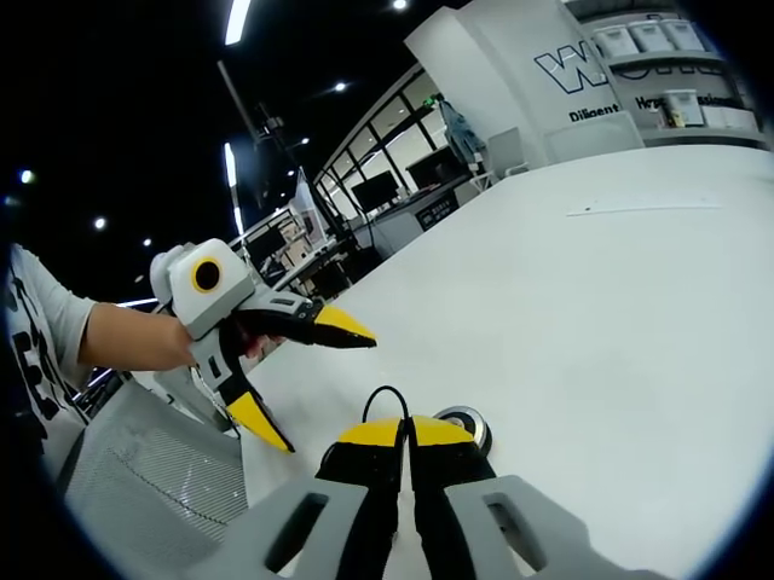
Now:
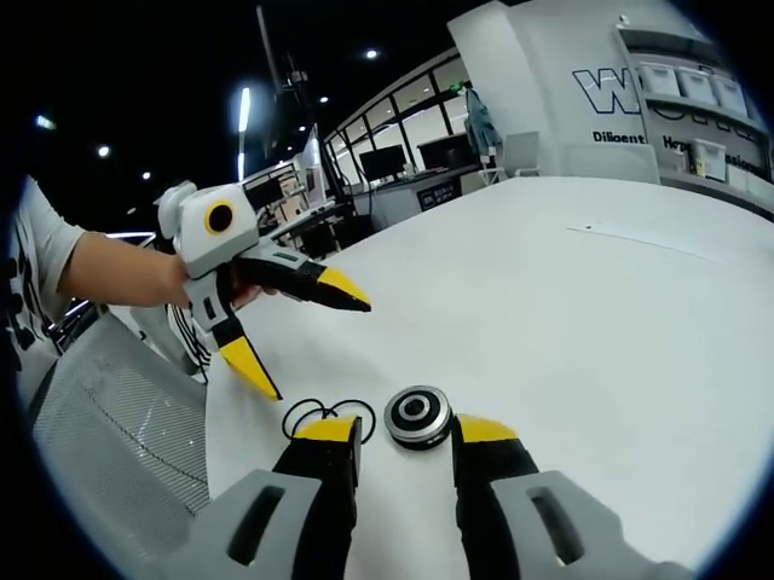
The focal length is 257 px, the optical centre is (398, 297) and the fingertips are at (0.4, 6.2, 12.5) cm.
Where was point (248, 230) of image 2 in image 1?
[239, 282]
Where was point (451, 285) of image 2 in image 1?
[463, 300]
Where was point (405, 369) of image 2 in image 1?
[431, 394]
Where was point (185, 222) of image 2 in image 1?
[174, 285]
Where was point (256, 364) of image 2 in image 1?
[263, 418]
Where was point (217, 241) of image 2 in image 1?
[210, 298]
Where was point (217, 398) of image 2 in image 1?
[250, 450]
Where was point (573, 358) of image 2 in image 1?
[597, 344]
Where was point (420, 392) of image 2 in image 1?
[451, 414]
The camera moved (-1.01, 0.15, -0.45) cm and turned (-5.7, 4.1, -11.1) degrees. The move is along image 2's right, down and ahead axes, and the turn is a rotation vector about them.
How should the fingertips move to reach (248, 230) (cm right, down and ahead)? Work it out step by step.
In image 1: (239, 282)
Lens distortion: too large to triangulate
Estimated depth ≈ 19.3 cm
Right of the camera ≈ -13.2 cm
Down from the camera ≈ -6.0 cm
Offset = (right, down, depth) - fingertips = (-13.2, -6.0, 19.3) - (0.4, 6.2, 12.5) = (-13.6, -12.2, 6.8) cm
Between the fingers? no
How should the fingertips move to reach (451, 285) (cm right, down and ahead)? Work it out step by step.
In image 1: (463, 300)
Lens distortion: small
Without the rotation = (463, 300) rotated by (5.7, -4.1, 11.1) degrees = (445, 285)
Shift in x = 445 - 451 = -6 px, too small to triangulate
Estimated depth ≈ 30.9 cm
Right of the camera = (x - centre x) · depth / focal length = (451 - 398) · 30.9 / 257 = 6.4 cm
Down from the camera = (y - centre y) · depth / focal length = (285 - 297) · 30.9 / 257 = -1.4 cm
Offset = (right, down, depth) - fingertips = (6.4, -1.4, 30.9) - (0.4, 6.2, 12.5) = (6.0, -7.6, 18.4) cm
Between the fingers? no
